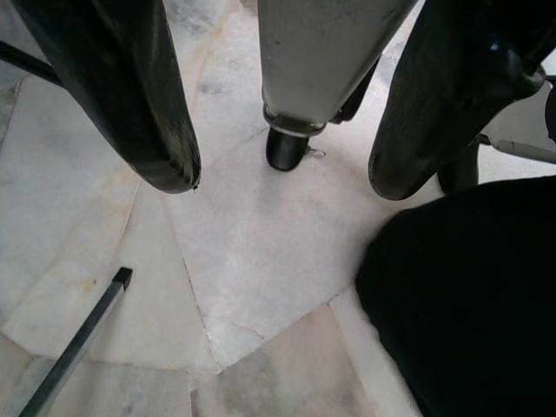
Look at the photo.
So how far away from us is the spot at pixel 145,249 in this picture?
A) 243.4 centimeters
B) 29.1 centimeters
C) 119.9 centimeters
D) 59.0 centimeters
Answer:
D
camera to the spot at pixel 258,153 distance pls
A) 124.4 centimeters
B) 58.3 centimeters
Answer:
B
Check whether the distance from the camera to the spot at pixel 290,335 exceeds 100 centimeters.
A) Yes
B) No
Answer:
B
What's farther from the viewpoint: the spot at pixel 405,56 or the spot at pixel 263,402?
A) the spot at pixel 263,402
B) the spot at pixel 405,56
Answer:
A
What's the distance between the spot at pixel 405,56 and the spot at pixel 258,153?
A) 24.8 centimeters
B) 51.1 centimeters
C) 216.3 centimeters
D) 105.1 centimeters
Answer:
B
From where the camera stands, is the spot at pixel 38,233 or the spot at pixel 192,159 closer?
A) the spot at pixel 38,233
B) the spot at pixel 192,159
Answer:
B
